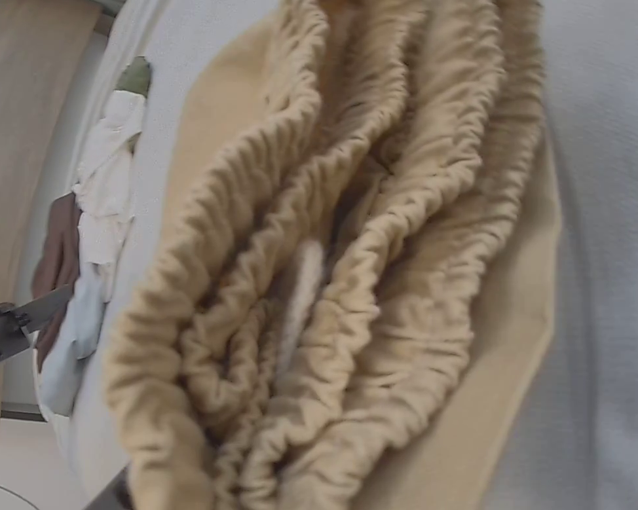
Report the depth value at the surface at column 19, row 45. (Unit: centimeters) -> 72.0
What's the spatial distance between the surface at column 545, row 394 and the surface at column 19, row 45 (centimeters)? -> 141.8
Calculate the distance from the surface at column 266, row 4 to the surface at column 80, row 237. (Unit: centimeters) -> 36.7
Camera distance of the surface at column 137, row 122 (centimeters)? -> 37.5
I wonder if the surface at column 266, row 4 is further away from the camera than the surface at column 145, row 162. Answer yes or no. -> no
